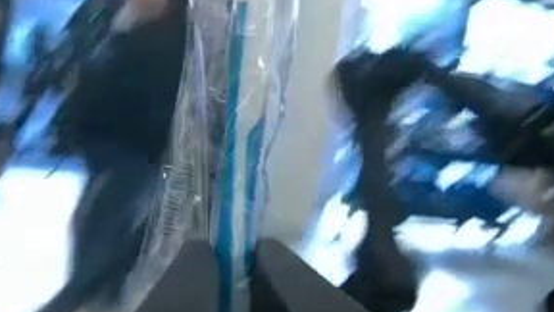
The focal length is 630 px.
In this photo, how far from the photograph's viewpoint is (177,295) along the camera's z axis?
80mm

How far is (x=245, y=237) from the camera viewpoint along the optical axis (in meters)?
0.108

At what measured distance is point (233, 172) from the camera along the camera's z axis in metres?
0.110

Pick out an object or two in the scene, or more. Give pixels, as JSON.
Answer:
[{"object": "clear-wrapped blue toothbrush", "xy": [227, 99]}]

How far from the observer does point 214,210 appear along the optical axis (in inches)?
4.32

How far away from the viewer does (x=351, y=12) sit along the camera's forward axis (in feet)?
13.861

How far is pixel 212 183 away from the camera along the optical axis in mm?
113
